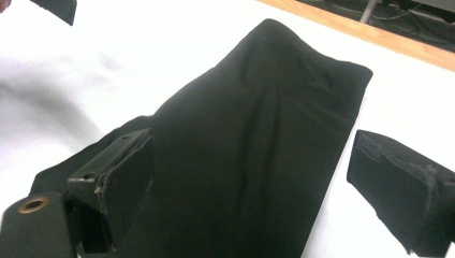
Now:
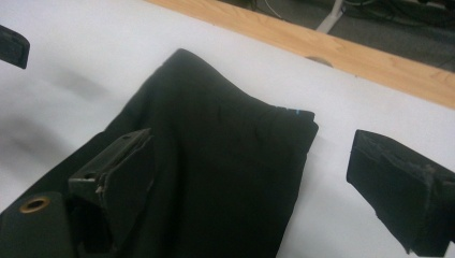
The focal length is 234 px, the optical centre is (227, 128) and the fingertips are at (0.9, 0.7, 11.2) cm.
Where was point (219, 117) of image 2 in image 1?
[300, 64]
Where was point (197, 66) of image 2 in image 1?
[282, 29]
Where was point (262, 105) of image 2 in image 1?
[331, 59]
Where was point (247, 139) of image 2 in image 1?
[320, 79]
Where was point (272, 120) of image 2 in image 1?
[339, 69]
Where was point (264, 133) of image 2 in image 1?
[333, 76]
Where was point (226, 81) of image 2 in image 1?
[304, 41]
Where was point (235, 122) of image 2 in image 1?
[312, 68]
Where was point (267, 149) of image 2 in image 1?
[336, 86]
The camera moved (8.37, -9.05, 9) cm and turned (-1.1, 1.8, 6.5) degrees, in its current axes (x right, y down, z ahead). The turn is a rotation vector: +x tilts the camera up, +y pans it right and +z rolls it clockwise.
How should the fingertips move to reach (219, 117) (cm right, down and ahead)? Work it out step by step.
Match in image 1: (300, 64)
Lens distortion: small
With the camera's turn undone = (300, 64) rotated by (1.1, -1.8, -6.5) degrees = (285, 52)
Disparity in x = 285 - 219 = 66 px
Pixels from centre = 285 - 227 = 58 px
Depth = (focal length · move right - pixels from centre · move ahead) / disparity = (234 · 8.37 - 58 · 9) / 66 = (1958.58 - 522) / 66 = 1436.58 / 66 = 21.8 cm
Right of the camera = (x - centre x) · depth / focal length = (219 - 227) · 21.8 / 234 = -0.7 cm
Down from the camera = (y - centre y) · depth / focal length = (117 - 128) · 21.8 / 234 = -1.0 cm
From the fingertips = (right, down, depth) - fingertips = (-0.7, -1.0, 21.8) - (0.9, 0.7, 11.2) = (-1.6, -1.7, 10.6) cm
Between the fingers? no
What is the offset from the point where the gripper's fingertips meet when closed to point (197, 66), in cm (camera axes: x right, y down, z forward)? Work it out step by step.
Match in image 1: (282, 29)
Lens distortion: small
With the camera's turn undone = (282, 29) rotated by (1.1, -1.8, -6.5) degrees = (263, 19)
Disparity in x = 263 - 197 = 66 px
Pixels from centre = 263 - 227 = 36 px
Depth = (focal length · move right - pixels from centre · move ahead) / disparity = (234 · 8.37 - 36 · 9) / 66 = (1958.58 - 324) / 66 = 1634.58 / 66 = 24.8 cm
Right of the camera = (x - centre x) · depth / focal length = (197 - 227) · 24.8 / 234 = -3.2 cm
Down from the camera = (y - centre y) · depth / focal length = (66 - 128) · 24.8 / 234 = -6.6 cm
From the fingertips = (right, down, depth) - fingertips = (-3.2, -6.6, 24.8) - (0.9, 0.7, 11.2) = (-4.1, -7.3, 13.6) cm
Between the fingers? no
